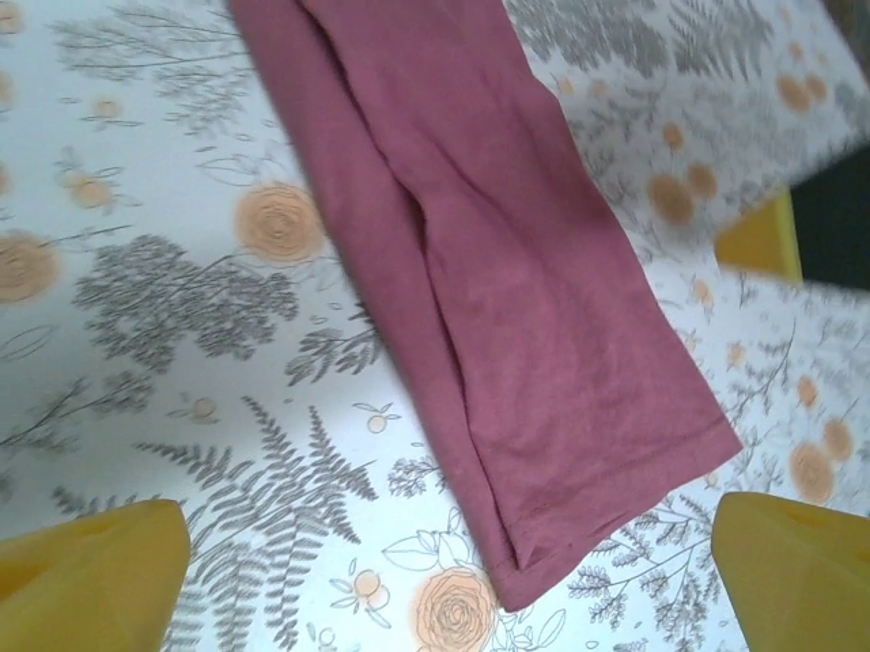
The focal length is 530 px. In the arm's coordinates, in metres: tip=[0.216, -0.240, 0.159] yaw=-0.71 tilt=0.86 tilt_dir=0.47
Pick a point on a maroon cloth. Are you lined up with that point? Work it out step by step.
Maroon cloth: pixel (566, 408)
Going straight down, the gripper lands at: (310, 513)
Error right in the image ≈ 0.131 m
Error up in the image ≈ 0.050 m
Image right, in the arm's axes = (cos(yaw), sin(yaw)) = (cos(-0.71), sin(-0.71)) = (0.758, -0.652)
Image up, in the arm's axes = (-sin(yaw), cos(yaw)) = (0.652, 0.758)
Move = error right × image right + error up × image up = 0.131 × (0.758, -0.652) + 0.050 × (0.652, 0.758) = (0.132, -0.048) m
Goal = tip + move = (0.216, -0.240) + (0.132, -0.048) = (0.348, -0.288) m
Distance to move = √(0.132² + (-0.048)²) = 0.140 m
Lined up (within 0.02 m)? 0.140 ≥ 0.02, so no
